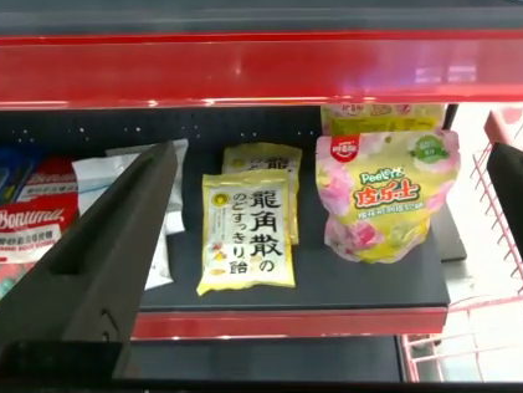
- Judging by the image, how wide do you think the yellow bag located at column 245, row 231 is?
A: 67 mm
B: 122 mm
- B
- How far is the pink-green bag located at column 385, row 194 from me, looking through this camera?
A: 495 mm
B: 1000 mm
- A
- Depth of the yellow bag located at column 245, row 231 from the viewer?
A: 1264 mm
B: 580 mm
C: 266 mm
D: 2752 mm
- B
